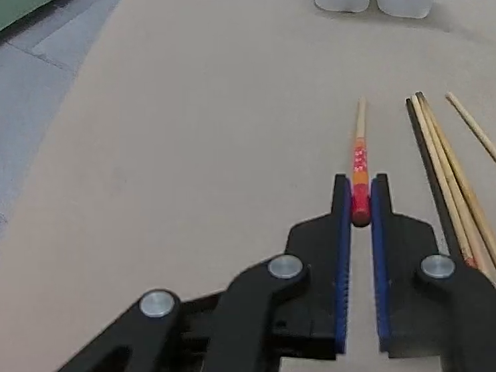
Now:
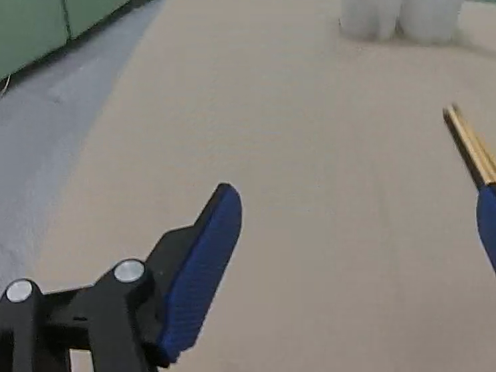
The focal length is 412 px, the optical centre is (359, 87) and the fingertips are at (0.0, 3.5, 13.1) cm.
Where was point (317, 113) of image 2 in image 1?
[278, 92]
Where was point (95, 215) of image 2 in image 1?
[56, 192]
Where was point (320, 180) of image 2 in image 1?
[273, 162]
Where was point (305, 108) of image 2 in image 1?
[267, 86]
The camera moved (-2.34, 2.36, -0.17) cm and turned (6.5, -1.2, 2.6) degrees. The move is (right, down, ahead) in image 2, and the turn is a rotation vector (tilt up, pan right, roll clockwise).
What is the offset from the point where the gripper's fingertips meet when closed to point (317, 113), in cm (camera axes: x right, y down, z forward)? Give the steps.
In image 1: (278, 92)
Lens distortion: small
Corrected for the turn = (278, 92) rotated by (-6.5, 1.2, -2.6) degrees = (288, 142)
Shift in x = 288 - 317 = -29 px
Pixels from centre = 288 - 359 = -71 px
Depth = (focal length * move right - pixels from centre * move ahead) / shift = (412 * (-2.34) - (-71) * (-0.17)) / (-29) = (-964.08 - 12.07) / (-29) = -976.15 / (-29) = 33.7 cm
Right of the camera = (x - centre x) * depth / focal length = (317 - 359) * 33.7 / 412 = -3.4 cm
Down from the camera = (y - centre y) * depth / focal length = (113 - 87) * 33.7 / 412 = 2.1 cm
Offset = (right, down, depth) - fingertips = (-3.4, 2.1, 33.7) - (0.0, 3.5, 13.1) = (-3.4, -1.4, 20.6) cm
If I closed now, would that point be between the fingertips? no
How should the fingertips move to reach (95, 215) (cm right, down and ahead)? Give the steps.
In image 1: (56, 192)
Lens distortion: too large to triangulate
Estimated depth ≈ 21.7 cm
Right of the camera ≈ -17.1 cm
Down from the camera ≈ 8.3 cm
Offset = (right, down, depth) - fingertips = (-17.1, 8.3, 21.7) - (0.0, 3.5, 13.1) = (-17.1, 4.8, 8.6) cm
If I closed now, would that point be between the fingertips? no
